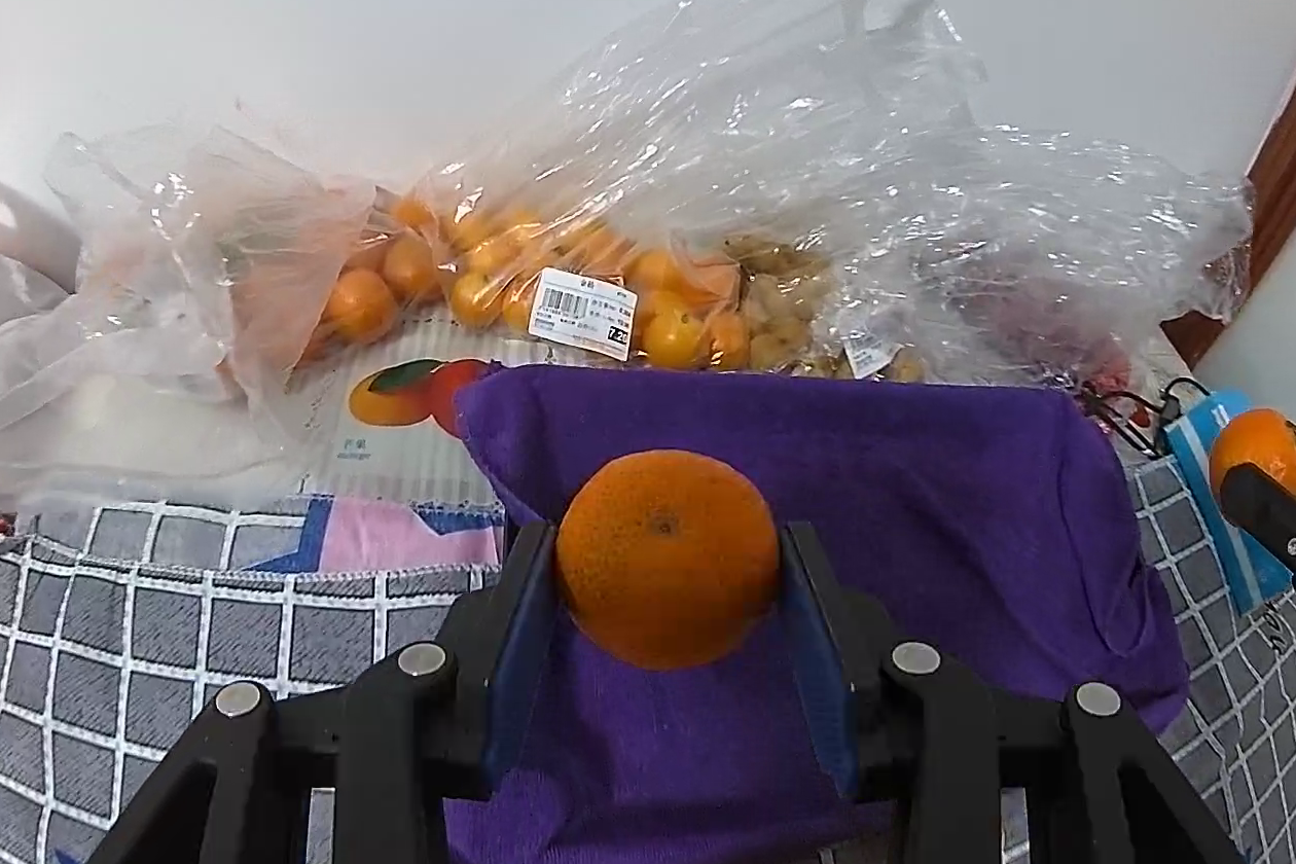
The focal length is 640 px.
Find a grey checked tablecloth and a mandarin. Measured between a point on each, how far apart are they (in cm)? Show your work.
Grey checked tablecloth: at (164, 652), depth ≈ 18.8 cm
Mandarin: at (668, 556), depth ≈ 10.1 cm
Offset in the image plane ≈ 23.3 cm
Depth offset = 18.8 − 10.1 = 8.7 cm
Straight-line distance = √(offset in the image plane² + depth offset²) = √(23.3² + 8.7²) = 24.9 cm
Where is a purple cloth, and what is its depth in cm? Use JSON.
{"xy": [842, 477], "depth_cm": 31.0}
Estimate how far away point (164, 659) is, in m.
0.186
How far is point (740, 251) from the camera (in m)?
0.352
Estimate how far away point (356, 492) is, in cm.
26.2
